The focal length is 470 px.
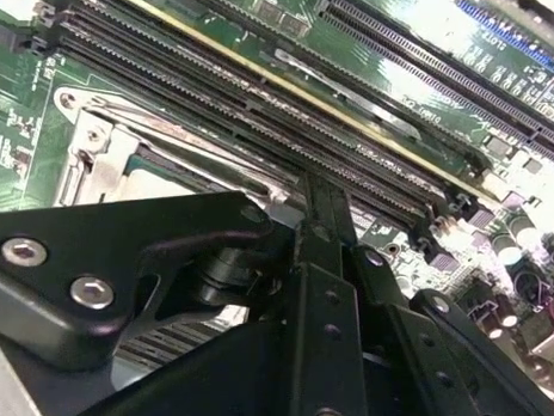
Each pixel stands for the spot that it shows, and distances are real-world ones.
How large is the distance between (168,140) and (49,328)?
0.347 ft

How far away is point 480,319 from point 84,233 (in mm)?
161

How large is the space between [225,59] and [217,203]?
0.059 m

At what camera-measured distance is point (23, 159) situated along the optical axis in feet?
0.573

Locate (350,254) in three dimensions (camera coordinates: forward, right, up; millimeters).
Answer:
(124, 19, -12)

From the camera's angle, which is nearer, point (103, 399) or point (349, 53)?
point (103, 399)

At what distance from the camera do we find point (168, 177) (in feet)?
0.547

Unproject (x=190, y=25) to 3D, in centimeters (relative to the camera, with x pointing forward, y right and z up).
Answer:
(14.2, -2.6, 5.4)

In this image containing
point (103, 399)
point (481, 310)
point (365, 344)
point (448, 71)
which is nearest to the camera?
point (103, 399)

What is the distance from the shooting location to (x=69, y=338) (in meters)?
0.065

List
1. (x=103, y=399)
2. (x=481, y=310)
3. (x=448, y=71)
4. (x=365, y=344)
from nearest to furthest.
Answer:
(x=103, y=399)
(x=365, y=344)
(x=448, y=71)
(x=481, y=310)

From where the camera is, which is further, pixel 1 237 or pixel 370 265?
pixel 370 265

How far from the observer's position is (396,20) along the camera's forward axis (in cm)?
13.9

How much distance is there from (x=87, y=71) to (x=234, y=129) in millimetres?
51

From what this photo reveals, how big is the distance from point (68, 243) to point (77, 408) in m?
0.026

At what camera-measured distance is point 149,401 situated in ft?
0.204

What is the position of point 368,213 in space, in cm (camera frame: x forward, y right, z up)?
(17.0, 3.3, -0.2)

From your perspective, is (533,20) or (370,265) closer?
(533,20)

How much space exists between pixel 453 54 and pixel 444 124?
0.88 inches

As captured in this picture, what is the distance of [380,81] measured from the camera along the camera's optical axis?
149mm

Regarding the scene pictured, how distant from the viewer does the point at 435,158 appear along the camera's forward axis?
158mm

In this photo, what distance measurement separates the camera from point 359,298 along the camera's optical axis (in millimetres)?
108

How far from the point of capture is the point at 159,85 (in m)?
0.154
